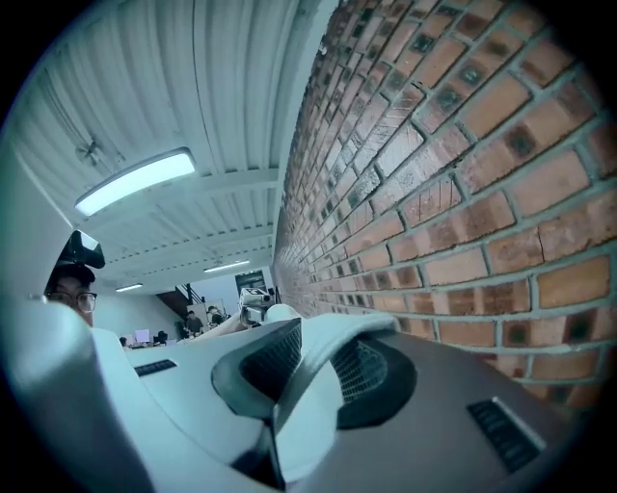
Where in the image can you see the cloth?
(332, 331)

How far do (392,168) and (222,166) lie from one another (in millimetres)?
1554

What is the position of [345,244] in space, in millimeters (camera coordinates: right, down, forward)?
(117, -13, 489)

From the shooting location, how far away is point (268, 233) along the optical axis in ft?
9.347

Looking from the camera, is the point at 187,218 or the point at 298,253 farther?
the point at 187,218

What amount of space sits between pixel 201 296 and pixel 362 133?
24.273 feet

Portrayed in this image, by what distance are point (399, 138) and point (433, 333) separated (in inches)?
15.70

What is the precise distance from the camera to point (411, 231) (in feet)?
0.836

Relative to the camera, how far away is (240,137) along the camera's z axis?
39.09 inches

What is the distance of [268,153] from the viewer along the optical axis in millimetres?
1267

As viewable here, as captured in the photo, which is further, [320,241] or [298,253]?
[298,253]

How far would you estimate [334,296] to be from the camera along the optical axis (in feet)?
2.170

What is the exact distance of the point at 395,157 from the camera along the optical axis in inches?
9.55

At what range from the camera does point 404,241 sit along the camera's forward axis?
0.274 metres

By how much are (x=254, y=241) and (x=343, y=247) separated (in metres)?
3.174

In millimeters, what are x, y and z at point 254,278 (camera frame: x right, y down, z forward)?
(-2226, 1230, 5527)

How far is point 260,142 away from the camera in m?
1.110

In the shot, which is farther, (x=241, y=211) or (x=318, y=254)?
(x=241, y=211)
